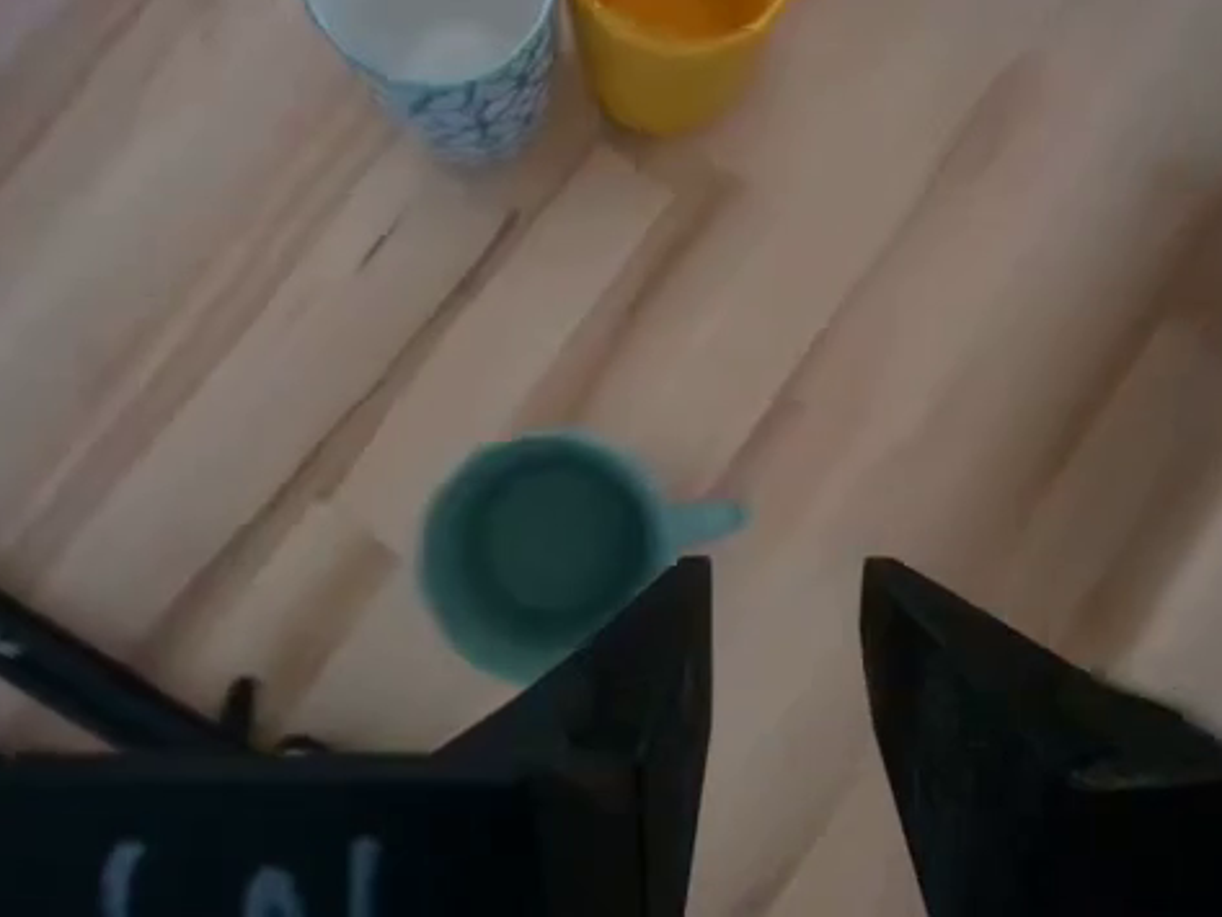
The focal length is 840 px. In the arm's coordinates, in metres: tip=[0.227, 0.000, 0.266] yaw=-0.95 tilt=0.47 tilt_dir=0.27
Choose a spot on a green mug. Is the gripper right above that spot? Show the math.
Green mug: at (554, 528)
Going straight down, the gripper lands at: (644, 555)
Offset right in the image ≈ -0.041 m
Offset up in the image ≈ 0.012 m
Image right, in the arm's axes = (cos(yaw), sin(yaw)) = (cos(-0.95), sin(-0.95)) = (0.582, -0.813)
Image up, in the arm's axes = (-sin(yaw), cos(yaw)) = (0.813, 0.582)
Move = offset right × image right + offset up × image up = -0.041 × (0.582, -0.813) + 0.012 × (0.813, 0.582) = (-0.014, 0.040) m
Goal = tip + move = (0.227, 0.000) + (-0.014, 0.040) = (0.213, 0.040) m
Distance to move = √((-0.014)² + 0.040²) = 0.042 m
Lined up (within 0.02 m)? 0.042 ≥ 0.02, so no
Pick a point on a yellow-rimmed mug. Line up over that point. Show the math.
Yellow-rimmed mug: at (670, 55)
Going straight down, the gripper lands at: (644, 555)
Offset right in the image ≈ -0.001 m
Offset up in the image ≈ 0.178 m
Image right, in the arm's axes = (cos(yaw), sin(yaw)) = (cos(-0.95), sin(-0.95)) = (0.582, -0.813)
Image up, in the arm's axes = (-sin(yaw), cos(yaw)) = (0.813, 0.582)
Move = offset right × image right + offset up × image up = -0.001 × (0.582, -0.813) + 0.178 × (0.813, 0.582) = (0.144, 0.104) m
Goal = tip + move = (0.227, 0.000) + (0.144, 0.104) = (0.371, 0.104) m
Distance to move = √(0.144² + 0.104²) = 0.178 m
Lined up already (within 0.02 m)? 0.178 ≥ 0.02, so no
